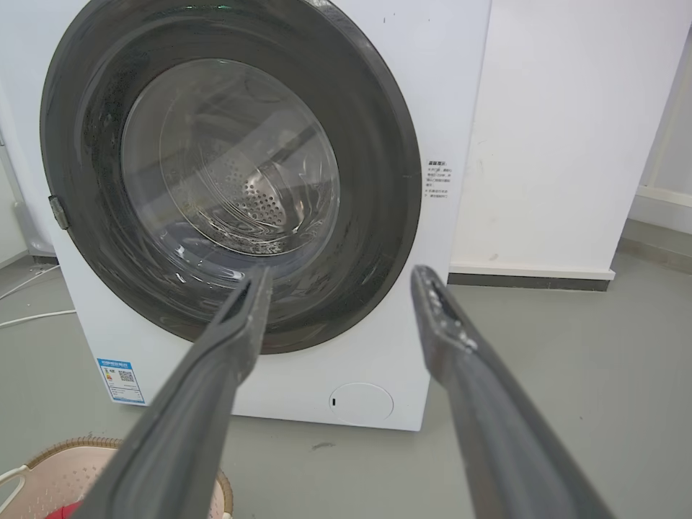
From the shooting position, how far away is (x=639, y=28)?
2.592 ft

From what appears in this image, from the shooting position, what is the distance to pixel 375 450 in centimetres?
65.4

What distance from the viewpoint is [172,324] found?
1.751ft

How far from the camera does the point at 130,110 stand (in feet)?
1.421

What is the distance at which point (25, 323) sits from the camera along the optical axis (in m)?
0.975

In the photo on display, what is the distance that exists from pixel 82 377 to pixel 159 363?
1.099 ft

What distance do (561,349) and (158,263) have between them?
923 millimetres

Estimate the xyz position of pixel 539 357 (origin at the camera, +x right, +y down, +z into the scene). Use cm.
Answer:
(46.7, 23.6, 86.8)

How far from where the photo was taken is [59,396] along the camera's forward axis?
2.453ft

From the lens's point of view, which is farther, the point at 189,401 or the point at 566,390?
the point at 566,390

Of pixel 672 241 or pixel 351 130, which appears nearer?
pixel 351 130

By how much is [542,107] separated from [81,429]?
1264 millimetres

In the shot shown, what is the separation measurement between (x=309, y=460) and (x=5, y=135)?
4.411 feet

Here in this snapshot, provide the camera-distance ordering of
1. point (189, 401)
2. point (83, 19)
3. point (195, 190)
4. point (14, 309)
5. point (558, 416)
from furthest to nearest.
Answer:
point (14, 309) > point (558, 416) > point (195, 190) > point (83, 19) > point (189, 401)

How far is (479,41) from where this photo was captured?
0.374 m

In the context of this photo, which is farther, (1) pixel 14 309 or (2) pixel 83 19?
(1) pixel 14 309

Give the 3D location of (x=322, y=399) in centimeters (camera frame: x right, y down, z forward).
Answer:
(-4.3, 25.2, 64.0)

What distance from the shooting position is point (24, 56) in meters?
0.408

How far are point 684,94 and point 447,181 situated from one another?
122.5 centimetres

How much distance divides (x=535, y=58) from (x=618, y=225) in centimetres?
52.7

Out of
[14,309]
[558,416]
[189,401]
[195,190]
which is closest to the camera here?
[189,401]

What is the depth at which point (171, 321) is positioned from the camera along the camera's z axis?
1.748ft

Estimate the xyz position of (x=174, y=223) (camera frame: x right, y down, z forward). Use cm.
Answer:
(-25.7, -5.4, 52.3)
